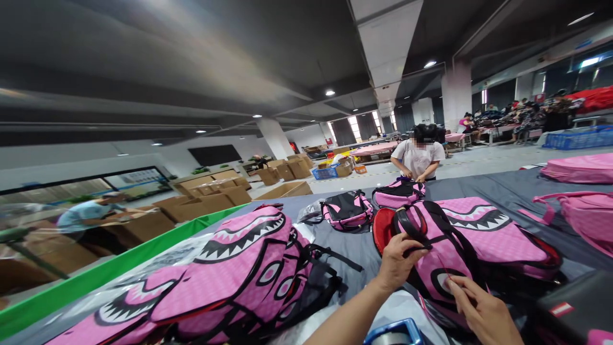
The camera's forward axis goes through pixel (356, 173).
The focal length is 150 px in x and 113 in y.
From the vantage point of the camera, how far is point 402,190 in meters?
1.234

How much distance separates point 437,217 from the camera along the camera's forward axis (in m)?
0.415

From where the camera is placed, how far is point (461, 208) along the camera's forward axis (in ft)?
2.769

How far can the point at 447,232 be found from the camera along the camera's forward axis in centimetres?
35.7

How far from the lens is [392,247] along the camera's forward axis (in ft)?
1.099

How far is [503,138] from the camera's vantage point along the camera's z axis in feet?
17.824

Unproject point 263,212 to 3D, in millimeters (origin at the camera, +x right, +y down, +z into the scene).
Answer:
(-457, 255, 737)

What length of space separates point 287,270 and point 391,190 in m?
0.932

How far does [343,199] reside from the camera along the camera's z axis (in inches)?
50.78

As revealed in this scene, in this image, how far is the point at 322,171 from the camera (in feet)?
16.323

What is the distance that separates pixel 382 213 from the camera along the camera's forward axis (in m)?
0.537

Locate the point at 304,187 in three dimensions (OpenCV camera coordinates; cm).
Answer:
(-93.6, 33.4, 267.2)

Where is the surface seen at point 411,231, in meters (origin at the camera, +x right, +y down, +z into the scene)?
(0.135, 0.189, 0.368)

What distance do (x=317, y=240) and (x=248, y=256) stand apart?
0.523 m
